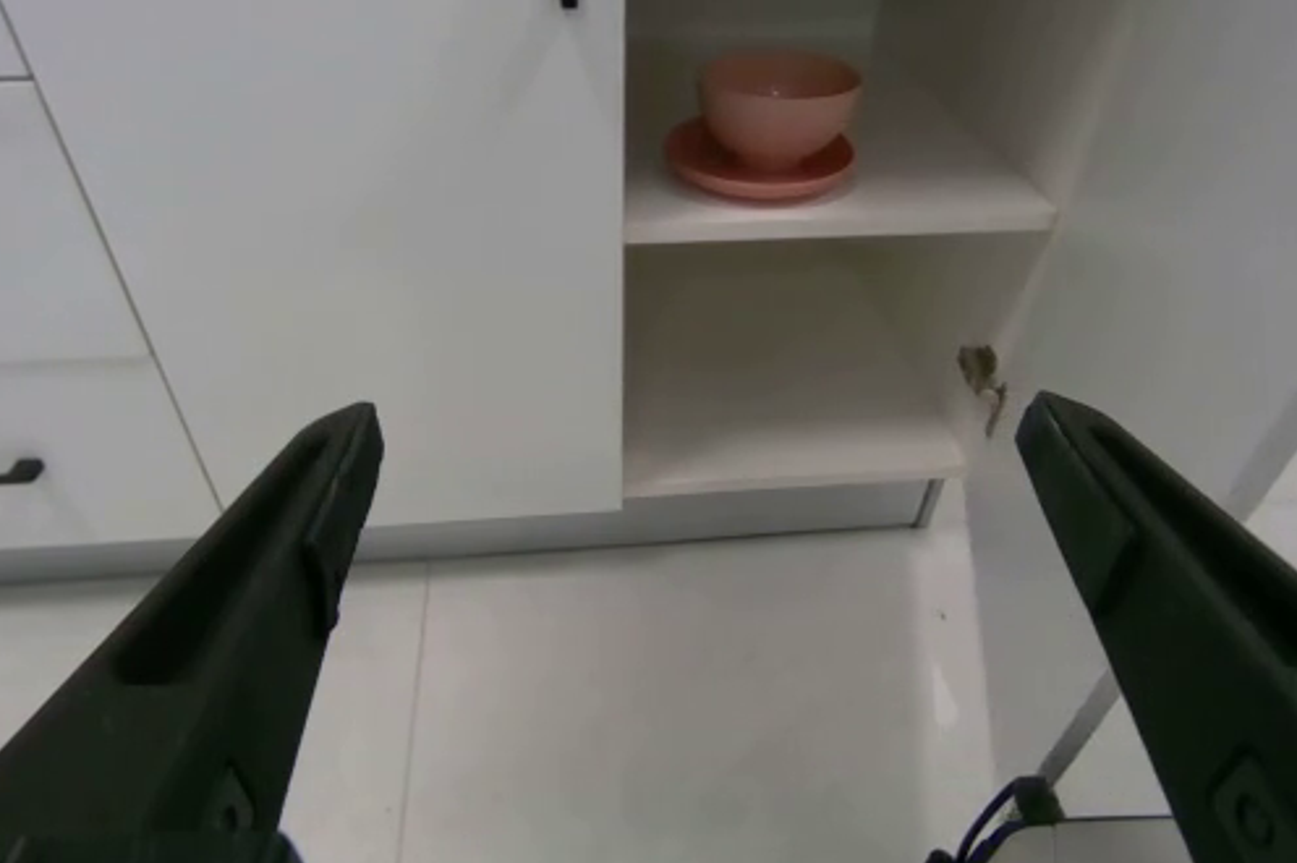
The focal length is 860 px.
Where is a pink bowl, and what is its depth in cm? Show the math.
Location: (767, 126)
Endpoints: (704, 111), (851, 111)
Size in the image = 851 - 704 = 147 px
Actual size: about 12.4 cm
Depth = focal length * actual size / size in the image = 860 * 12.4 / 147 = 72.5 cm
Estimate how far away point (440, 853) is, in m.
0.73
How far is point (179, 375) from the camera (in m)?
0.71
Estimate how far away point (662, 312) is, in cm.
107.5
